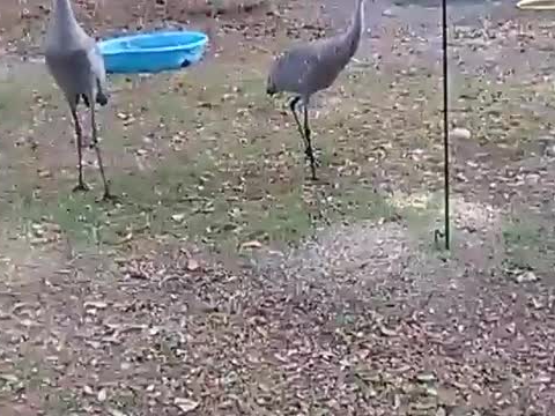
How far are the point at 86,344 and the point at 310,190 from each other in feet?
4.17

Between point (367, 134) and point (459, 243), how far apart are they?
1221 millimetres

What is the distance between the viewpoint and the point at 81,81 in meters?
3.81

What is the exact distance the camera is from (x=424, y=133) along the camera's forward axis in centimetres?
453

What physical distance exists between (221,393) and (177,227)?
111 cm

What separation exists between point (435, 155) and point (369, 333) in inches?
59.3

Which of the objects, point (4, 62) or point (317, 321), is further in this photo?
point (4, 62)

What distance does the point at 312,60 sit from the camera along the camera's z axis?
399 cm

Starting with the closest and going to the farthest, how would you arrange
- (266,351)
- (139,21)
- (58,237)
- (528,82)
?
(266,351)
(58,237)
(528,82)
(139,21)

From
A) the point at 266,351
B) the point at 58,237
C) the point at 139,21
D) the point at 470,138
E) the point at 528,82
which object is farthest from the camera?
the point at 139,21

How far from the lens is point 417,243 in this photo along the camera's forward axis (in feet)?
11.2

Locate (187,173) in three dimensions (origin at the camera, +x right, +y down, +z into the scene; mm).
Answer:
(-307, -117, 4153)

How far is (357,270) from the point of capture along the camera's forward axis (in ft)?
10.7

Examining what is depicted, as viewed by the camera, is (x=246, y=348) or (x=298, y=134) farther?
(x=298, y=134)

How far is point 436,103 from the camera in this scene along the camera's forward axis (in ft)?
16.2

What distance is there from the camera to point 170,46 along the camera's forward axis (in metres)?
5.91

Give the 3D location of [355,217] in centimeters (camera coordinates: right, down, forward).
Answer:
(24, 3, 368)

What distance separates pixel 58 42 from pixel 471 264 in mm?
1460

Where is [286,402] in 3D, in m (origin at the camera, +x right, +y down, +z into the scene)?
(0.02, 0.41, 2.56)

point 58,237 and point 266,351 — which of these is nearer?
point 266,351

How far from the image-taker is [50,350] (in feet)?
9.34

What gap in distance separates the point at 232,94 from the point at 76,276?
2103mm

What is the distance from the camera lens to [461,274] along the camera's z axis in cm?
320
